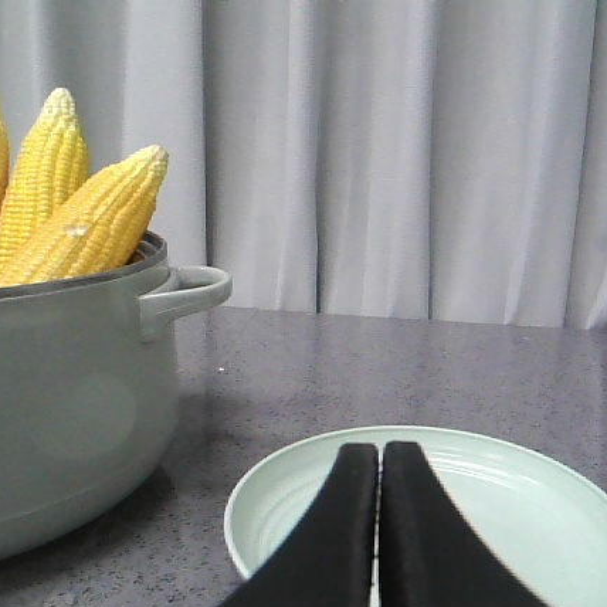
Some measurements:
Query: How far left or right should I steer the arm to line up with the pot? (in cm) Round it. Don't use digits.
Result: Left: fourteen centimetres
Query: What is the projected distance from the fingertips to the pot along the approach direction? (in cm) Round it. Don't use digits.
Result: Eighteen centimetres
